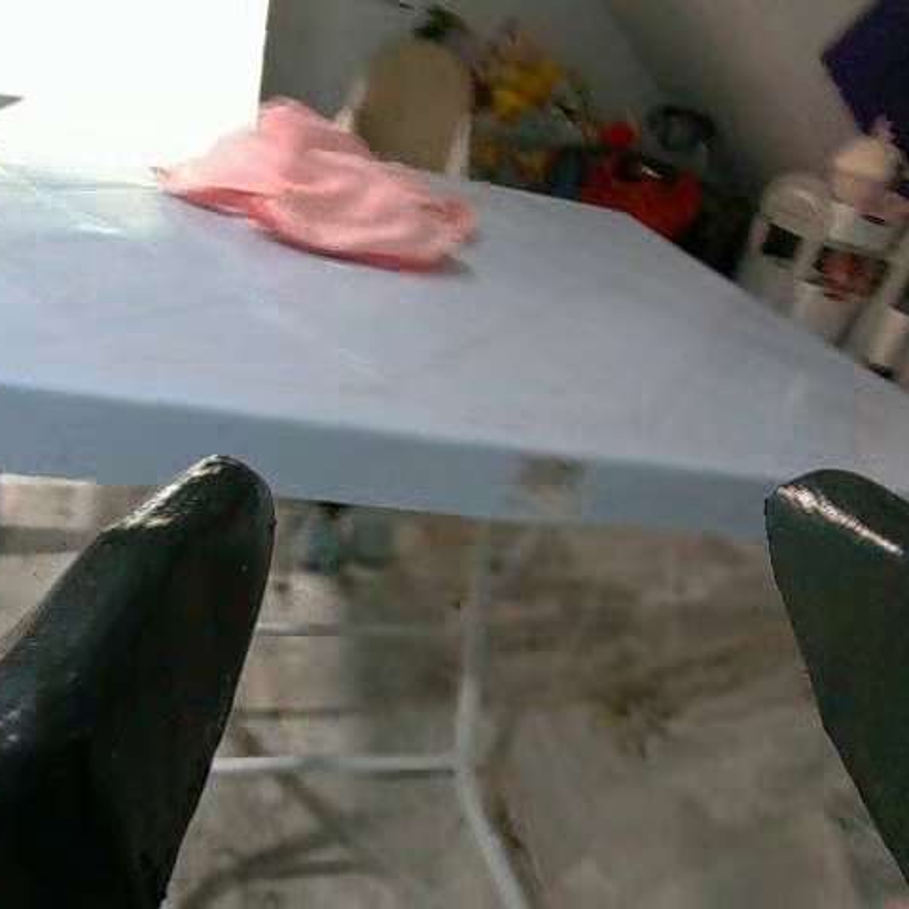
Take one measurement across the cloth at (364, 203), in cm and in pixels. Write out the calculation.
Actual size ≈ 20.5 cm
Edges: (219, 142), (462, 244)
Apparent size = √((462 - 219)² + (244 - 142)²) = 264 px
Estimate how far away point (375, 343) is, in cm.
38.7
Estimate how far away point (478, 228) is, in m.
0.712
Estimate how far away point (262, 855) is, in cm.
90.8
